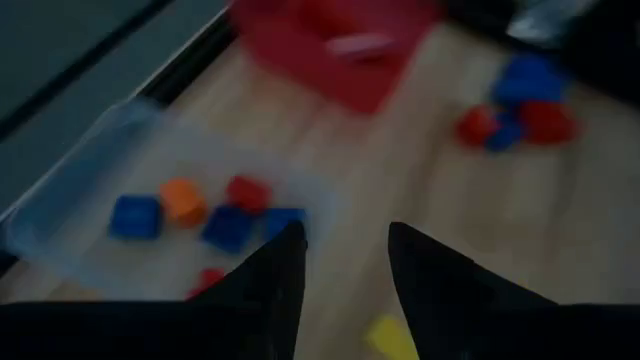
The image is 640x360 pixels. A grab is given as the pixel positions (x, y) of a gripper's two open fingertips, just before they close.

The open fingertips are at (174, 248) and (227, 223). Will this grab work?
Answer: No

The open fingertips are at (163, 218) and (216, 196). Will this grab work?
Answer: Yes

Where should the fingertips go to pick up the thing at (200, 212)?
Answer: [[164, 221], [215, 191]]

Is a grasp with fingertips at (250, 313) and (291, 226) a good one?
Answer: No

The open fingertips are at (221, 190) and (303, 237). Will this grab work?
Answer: Yes

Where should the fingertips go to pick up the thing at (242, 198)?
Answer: [[218, 180], [285, 255]]

